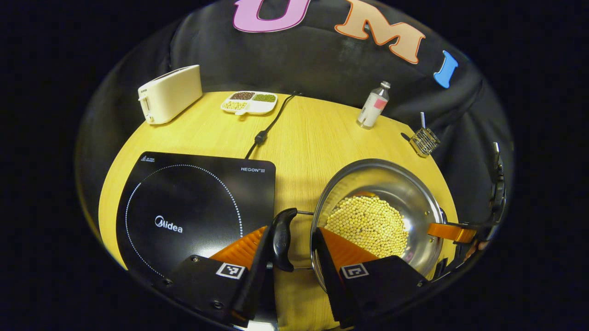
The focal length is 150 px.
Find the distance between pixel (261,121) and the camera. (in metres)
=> 0.350 metres
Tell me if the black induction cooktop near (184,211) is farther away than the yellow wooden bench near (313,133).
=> No
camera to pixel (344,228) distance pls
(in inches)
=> 7.1 inches
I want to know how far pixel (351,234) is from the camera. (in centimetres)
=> 17.6 centimetres
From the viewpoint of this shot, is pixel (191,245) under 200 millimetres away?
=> Yes
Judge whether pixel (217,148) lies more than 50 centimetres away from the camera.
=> No
